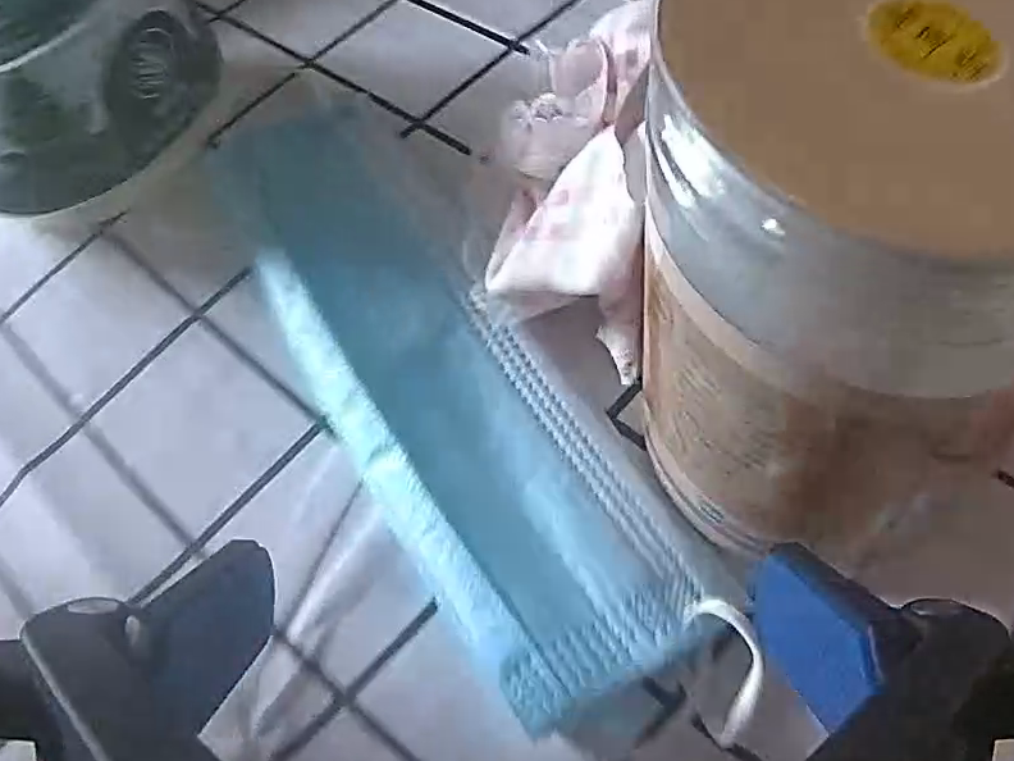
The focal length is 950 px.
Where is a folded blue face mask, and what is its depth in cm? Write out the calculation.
Location: (450, 417)
Opposite edges: (369, 493), (548, 356)
Span in the image = √((548 − 369)² + (493 − 356)²) = 225 px
Actual span ≈ 4.8 cm
Distance from the camera = focal length × actual span ÷ span in the image = 950 × 4.8 ÷ 225 = 20.3 cm
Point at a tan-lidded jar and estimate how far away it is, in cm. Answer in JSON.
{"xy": [898, 224], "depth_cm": 9.1}
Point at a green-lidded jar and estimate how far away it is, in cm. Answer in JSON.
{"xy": [53, 45], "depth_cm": 19.5}
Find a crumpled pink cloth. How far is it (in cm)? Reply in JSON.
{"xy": [578, 186], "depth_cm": 16.9}
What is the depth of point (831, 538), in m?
0.15
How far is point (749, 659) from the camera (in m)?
0.16
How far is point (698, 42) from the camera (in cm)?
10.7
